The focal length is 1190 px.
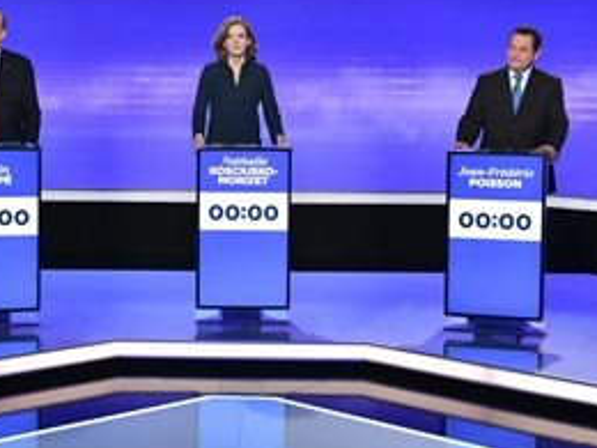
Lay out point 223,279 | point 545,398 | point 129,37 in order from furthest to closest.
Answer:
point 129,37
point 223,279
point 545,398

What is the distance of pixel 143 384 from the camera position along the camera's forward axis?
502cm

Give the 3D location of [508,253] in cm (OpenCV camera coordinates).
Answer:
(93, 13, 539)

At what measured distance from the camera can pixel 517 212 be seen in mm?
5360

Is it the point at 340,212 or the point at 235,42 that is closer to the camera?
the point at 235,42

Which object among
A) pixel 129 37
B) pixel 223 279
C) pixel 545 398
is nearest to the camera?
pixel 545 398

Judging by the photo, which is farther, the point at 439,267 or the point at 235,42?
the point at 439,267

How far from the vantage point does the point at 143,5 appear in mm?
7119

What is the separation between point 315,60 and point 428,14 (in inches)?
28.7

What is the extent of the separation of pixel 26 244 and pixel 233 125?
3.99 feet

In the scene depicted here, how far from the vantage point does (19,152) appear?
17.5ft

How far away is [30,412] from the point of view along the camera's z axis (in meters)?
4.56

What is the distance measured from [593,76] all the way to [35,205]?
11.5 feet

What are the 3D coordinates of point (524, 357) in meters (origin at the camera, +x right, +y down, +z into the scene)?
(0.94, 0.55, 5.05)

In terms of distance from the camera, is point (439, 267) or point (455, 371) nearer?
point (455, 371)

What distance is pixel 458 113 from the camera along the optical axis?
7264 mm

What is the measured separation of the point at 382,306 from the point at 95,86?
91.8 inches

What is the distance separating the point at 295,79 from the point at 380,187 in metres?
0.84

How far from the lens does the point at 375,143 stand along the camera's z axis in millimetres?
7282

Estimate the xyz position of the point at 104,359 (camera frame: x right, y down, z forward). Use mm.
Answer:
(-836, 583, 5098)

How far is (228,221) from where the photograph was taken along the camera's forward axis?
554cm

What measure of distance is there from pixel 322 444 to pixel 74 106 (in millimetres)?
3618

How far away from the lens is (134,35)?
7.15 m
